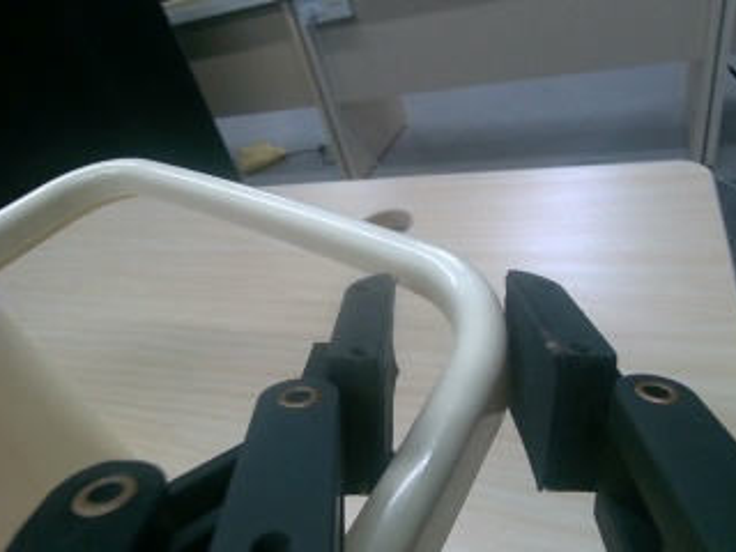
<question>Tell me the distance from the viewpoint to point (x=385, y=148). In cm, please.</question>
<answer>214.9</answer>
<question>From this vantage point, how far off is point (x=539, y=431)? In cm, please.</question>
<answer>7.7</answer>
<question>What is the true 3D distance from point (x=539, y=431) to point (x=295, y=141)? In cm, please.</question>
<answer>251.5</answer>
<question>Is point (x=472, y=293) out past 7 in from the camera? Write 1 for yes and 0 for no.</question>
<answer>0</answer>
